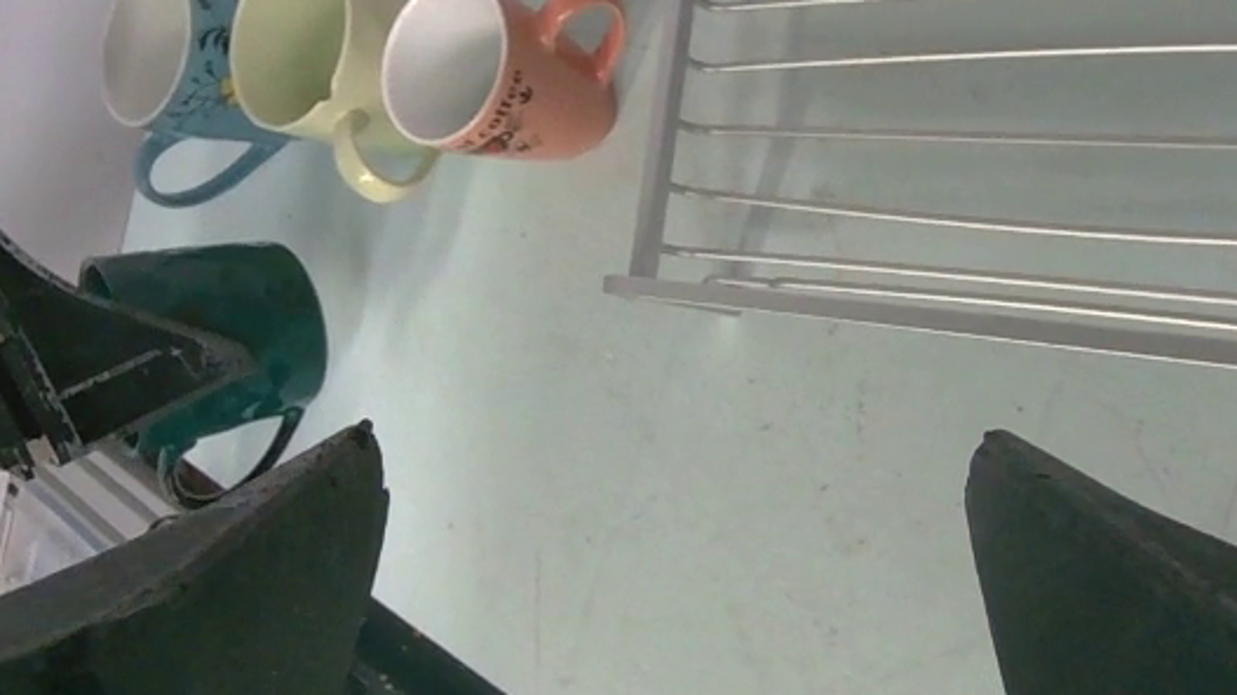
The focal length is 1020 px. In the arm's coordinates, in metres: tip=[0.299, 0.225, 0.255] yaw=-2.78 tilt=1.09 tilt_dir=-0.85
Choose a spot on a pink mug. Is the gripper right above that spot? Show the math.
Pink mug: pixel (498, 92)
Where the gripper would land: (1068, 434)
Offset right in the picture ≈ -0.185 m
Offset up in the picture ≈ 0.131 m
Picture right, in the arm's axes = (cos(yaw), sin(yaw)) = (cos(-2.78), sin(-2.78)) = (-0.935, -0.354)
Picture up, in the arm's axes = (-sin(yaw), cos(yaw)) = (0.354, -0.935)
Move = offset right × picture right + offset up × picture up = -0.185 × (-0.935, -0.354) + 0.131 × (0.354, -0.935) = (0.219, -0.057) m
Goal = tip + move = (0.299, 0.225) + (0.219, -0.057) = (0.518, 0.168) m
Length of the move = √(0.219² + (-0.057)²) = 0.226 m
Lined up (within 0.02 m)? 0.226 ≥ 0.02, so no
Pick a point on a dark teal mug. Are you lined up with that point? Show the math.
Dark teal mug: pixel (231, 287)
Where the gripper would land: (1068, 434)
Offset right in the picture ≈ -0.328 m
Offset up in the picture ≈ 0.064 m
Picture right, in the arm's axes = (cos(yaw), sin(yaw)) = (cos(-2.78), sin(-2.78)) = (-0.935, -0.354)
Picture up, in the arm's axes = (-sin(yaw), cos(yaw)) = (0.354, -0.935)
Move = offset right × picture right + offset up × picture up = -0.328 × (-0.935, -0.354) + 0.064 × (0.354, -0.935) = (0.329, 0.056) m
Goal = tip + move = (0.299, 0.225) + (0.329, 0.056) = (0.628, 0.281) m
Length of the move = √(0.329² + 0.056²) = 0.334 m
Lined up (within 0.02 m)? 0.334 ≥ 0.02, so no
